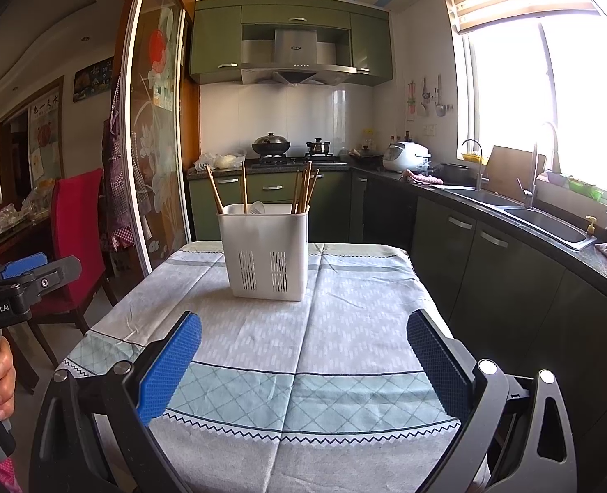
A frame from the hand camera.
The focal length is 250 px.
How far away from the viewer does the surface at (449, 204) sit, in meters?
0.893 m
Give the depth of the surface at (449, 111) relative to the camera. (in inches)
54.0 in
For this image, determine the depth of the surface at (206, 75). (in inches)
63.5 in
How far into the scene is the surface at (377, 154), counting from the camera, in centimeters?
203.8 cm
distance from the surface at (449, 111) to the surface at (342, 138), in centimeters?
114.5 cm
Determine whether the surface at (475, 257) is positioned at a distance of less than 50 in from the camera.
Yes
